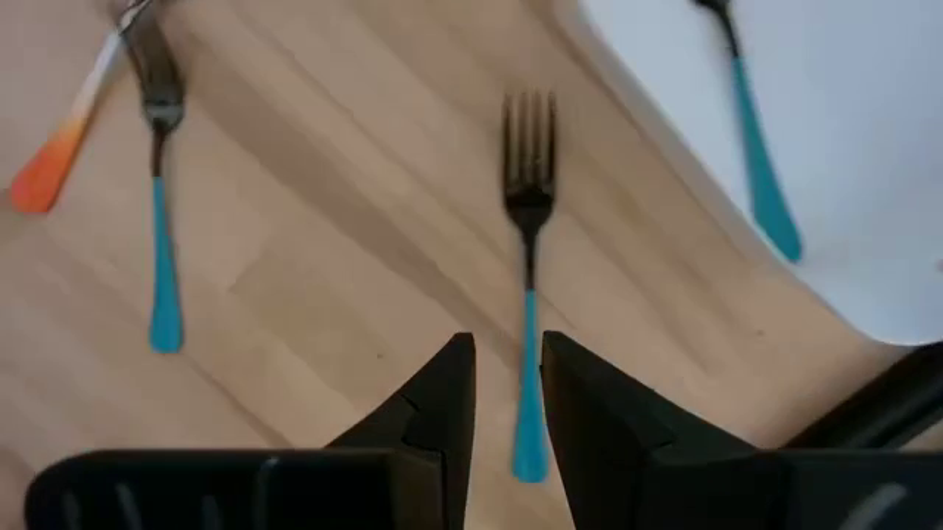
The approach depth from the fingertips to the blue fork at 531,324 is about 120 mm.
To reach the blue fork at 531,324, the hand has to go right.
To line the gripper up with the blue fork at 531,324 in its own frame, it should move 21 mm to the right and 56 mm down.
